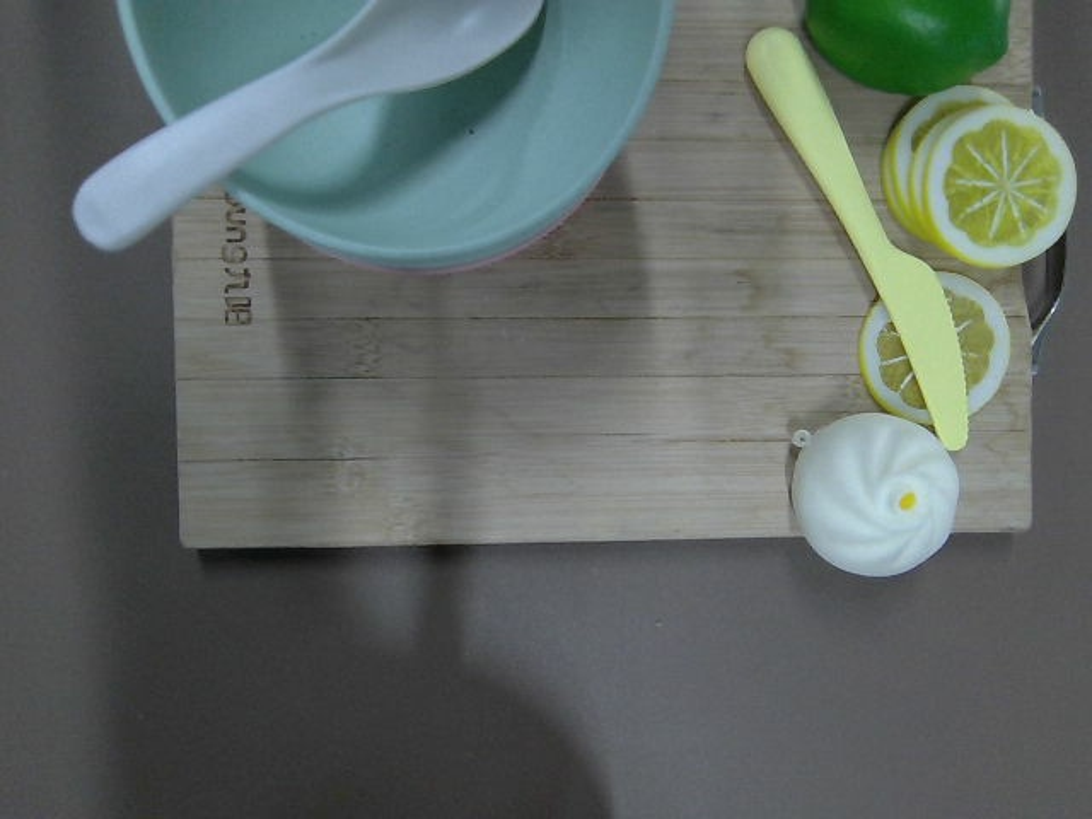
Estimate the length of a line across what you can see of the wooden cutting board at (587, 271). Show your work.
Real span: about 26.1 cm
Edge pixels: (174, 282), (859, 265)
Span in pixels = sqrt((859 - 174)^2 + (282 - 265)^2) = 685 px
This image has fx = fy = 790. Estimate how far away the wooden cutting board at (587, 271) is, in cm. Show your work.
Depth = focal length * real span / span in pixels = 790 * 26.1 / 685 = 30.1 cm
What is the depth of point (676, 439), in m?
0.304
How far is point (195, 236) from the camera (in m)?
0.294
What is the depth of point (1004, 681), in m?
0.326
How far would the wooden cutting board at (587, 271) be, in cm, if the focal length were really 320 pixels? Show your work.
Depth = focal length * real span / span in pixels = 320 * 26.1 / 685 = 12.2 cm
